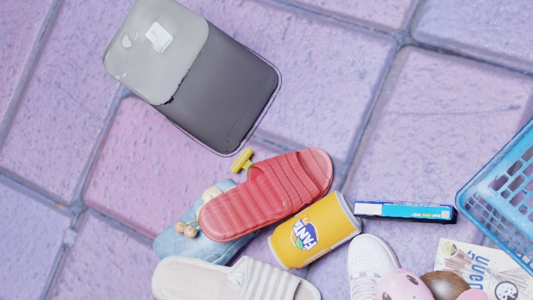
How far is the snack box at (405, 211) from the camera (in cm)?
89.9
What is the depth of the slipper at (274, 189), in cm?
93.4
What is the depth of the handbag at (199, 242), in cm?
98.6
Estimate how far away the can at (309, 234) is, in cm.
94.4
